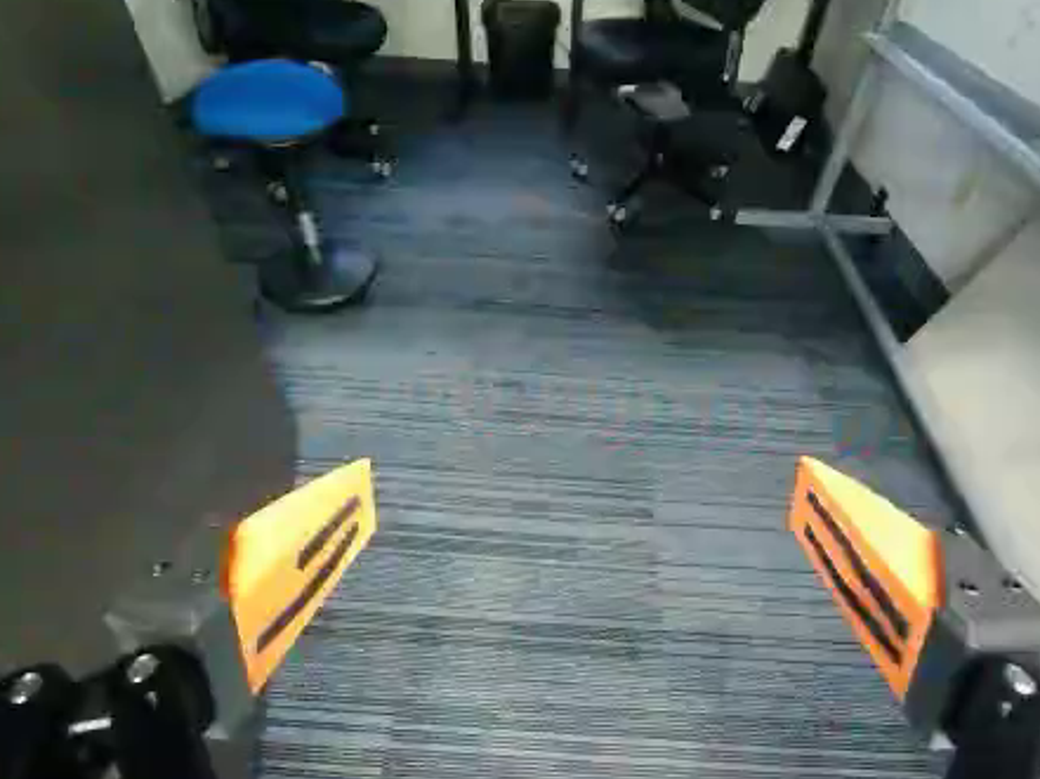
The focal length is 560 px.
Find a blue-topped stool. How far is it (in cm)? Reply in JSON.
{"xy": [274, 109], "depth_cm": 125.1}
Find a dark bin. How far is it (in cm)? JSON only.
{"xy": [520, 27], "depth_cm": 260.1}
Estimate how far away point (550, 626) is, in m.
0.999
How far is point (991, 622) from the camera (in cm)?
11.6
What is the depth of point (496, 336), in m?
1.541
